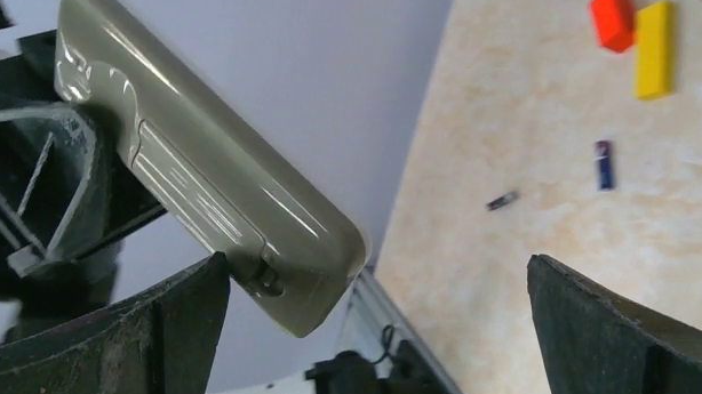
fingertips—the small bluish-purple cylindrical battery distance, in m?
Answer:
0.335 m.
Does the end effector need a leftward or rightward shift to align with the yellow block?
Answer:
Right.
